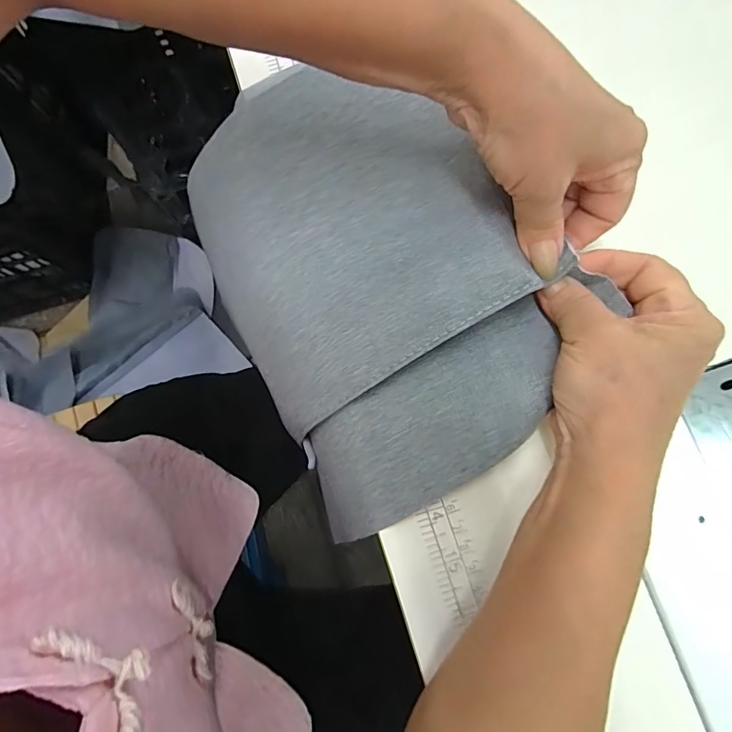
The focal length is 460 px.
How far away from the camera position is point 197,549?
386mm

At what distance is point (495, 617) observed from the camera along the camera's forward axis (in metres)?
0.204

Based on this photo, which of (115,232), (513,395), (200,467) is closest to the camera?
(513,395)

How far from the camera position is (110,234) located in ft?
3.014

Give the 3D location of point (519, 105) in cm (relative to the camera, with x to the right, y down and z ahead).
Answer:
(5.6, -9.5, 16.1)

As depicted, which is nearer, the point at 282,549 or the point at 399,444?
the point at 399,444

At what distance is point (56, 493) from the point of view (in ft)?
0.648

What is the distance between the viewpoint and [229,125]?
272mm

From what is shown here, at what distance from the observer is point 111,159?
2.322 feet

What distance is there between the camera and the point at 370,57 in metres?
0.164

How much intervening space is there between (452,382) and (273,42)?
0.170 m

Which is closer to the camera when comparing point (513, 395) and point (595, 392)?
point (595, 392)

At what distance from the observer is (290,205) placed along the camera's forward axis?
10.25 inches

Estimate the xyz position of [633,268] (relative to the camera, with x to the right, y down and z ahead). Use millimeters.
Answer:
(119, -44, 205)

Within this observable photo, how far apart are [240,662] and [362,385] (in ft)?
0.909

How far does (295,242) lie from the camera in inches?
10.16

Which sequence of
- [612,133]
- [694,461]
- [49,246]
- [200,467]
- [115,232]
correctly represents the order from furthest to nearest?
1. [115,232]
2. [49,246]
3. [200,467]
4. [694,461]
5. [612,133]

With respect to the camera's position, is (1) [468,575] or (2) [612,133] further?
(1) [468,575]

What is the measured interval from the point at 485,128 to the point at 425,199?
0.066 m

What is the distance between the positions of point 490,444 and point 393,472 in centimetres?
5.1

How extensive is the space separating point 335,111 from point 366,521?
23.0 centimetres

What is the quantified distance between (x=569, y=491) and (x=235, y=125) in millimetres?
269

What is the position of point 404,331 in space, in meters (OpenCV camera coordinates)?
(0.019, -0.018, 0.229)
